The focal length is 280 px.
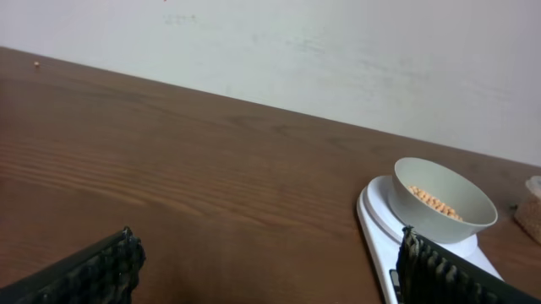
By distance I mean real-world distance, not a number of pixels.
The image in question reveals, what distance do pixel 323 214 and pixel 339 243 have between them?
4.8cm

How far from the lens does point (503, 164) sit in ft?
2.17

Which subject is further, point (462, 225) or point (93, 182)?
point (93, 182)

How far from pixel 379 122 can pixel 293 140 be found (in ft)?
0.82

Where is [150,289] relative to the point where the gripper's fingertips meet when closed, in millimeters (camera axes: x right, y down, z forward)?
(-103, 83, 137)

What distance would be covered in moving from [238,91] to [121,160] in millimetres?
308

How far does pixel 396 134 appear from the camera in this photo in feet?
2.15

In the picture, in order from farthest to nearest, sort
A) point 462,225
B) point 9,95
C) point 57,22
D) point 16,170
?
point 57,22
point 9,95
point 16,170
point 462,225

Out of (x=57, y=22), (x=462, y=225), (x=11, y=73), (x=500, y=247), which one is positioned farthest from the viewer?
(x=57, y=22)

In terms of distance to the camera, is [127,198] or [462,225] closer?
[462,225]

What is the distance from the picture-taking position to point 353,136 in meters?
0.59

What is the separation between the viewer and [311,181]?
417mm

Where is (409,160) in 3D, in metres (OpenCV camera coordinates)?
(0.183, 0.011, 0.368)

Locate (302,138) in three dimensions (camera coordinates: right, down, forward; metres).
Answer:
(0.055, -0.026, 0.523)

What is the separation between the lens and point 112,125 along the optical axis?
0.41 metres

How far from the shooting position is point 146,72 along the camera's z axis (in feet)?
1.90

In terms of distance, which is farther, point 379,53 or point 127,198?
point 379,53

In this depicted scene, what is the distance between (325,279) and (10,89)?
547 mm

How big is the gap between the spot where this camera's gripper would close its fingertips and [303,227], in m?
0.25

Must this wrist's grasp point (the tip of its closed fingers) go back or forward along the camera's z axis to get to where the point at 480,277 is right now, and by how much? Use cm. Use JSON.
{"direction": "back", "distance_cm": 3.0}

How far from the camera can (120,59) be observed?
566mm

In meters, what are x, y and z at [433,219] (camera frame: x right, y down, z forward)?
(0.169, 0.071, 0.288)

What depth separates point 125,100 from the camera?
487mm

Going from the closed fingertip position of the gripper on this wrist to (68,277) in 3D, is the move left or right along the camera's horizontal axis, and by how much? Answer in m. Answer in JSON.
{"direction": "left", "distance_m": 0.048}

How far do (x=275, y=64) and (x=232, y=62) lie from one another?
88mm

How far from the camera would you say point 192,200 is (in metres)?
0.33

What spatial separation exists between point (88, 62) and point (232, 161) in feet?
1.36
